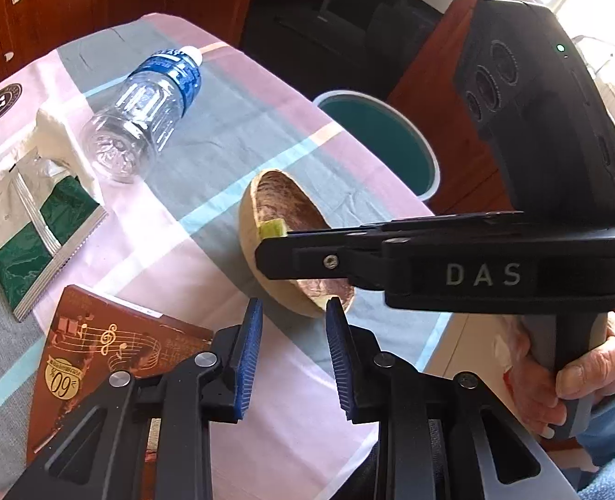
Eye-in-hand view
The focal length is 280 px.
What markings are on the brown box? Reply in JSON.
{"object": "brown box", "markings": ["musical notes", "treble clef", "gold emblem with 60"]}

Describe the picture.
A gripper's black jaws point at a table with a checked cloth holding a clear bottle, a green and white packet, a brown box and a bowl-like shell, while a hand at the right holds another black gripper device marked DAS.

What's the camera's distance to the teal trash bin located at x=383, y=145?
~50.6 cm

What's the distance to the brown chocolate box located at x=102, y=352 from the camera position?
~12.0 cm

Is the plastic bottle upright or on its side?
The plastic bottle is lying on its side.

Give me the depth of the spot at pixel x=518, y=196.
~9.6 cm

